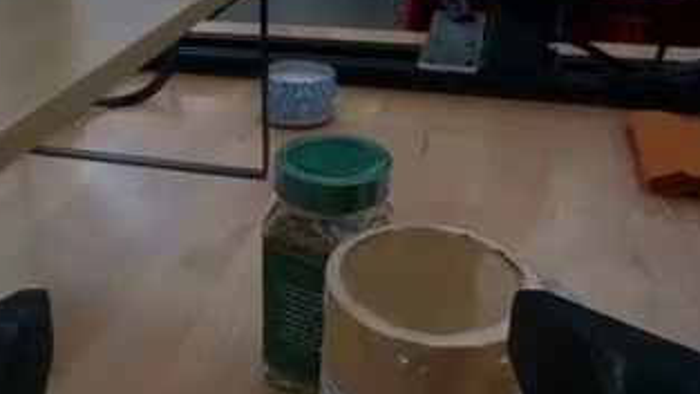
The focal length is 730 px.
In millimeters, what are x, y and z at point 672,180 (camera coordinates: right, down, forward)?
(206, -11, 516)

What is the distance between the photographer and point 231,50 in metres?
0.719

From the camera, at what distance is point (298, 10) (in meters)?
3.337

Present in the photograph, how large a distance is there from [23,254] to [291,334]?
20.3 centimetres

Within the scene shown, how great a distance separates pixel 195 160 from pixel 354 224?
0.281 m

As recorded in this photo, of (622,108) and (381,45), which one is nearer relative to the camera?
(622,108)

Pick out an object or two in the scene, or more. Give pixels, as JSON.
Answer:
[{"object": "green-capped jar", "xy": [318, 256]}]

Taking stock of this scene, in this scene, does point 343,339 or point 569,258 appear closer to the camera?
point 343,339

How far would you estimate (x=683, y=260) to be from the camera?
0.440 m

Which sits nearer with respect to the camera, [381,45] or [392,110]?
[392,110]

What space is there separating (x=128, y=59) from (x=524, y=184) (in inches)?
12.32

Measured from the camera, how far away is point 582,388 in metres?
0.096

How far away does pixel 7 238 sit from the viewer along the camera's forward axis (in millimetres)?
427

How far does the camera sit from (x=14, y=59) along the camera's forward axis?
0.857 ft

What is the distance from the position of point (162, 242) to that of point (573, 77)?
0.393 meters

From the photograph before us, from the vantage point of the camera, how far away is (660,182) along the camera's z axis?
0.515 m

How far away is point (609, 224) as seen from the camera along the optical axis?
0.473m

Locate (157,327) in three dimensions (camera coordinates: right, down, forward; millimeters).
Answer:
(-98, 67, 359)
